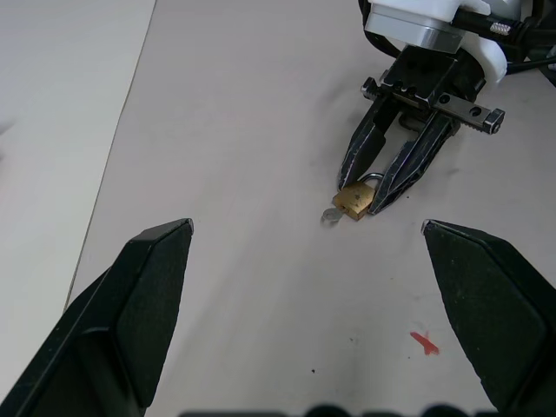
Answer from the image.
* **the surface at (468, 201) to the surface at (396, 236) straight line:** 5.0 centimeters
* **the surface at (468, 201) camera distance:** 20.0 centimeters
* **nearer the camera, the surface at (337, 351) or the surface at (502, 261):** The surface at (502, 261)
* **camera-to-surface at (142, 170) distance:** 25.2 centimeters
